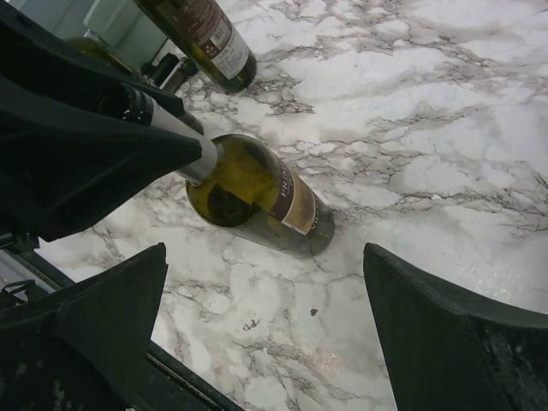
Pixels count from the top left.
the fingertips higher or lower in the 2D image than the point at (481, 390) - higher
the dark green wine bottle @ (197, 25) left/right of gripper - left
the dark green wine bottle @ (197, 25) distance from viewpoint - 0.391 m
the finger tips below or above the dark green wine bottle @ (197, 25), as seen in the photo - below
